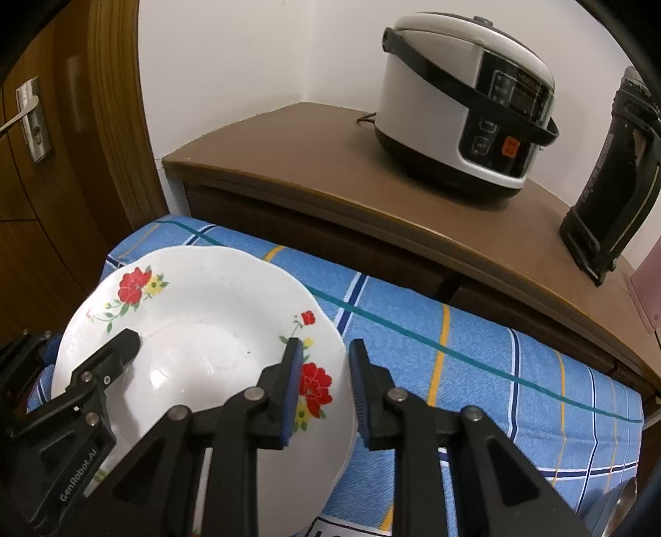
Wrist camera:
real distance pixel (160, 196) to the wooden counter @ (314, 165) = 20.7 cm
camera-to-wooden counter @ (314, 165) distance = 24.2 cm
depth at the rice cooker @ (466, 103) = 14.8 cm
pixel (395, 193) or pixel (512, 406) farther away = pixel (395, 193)
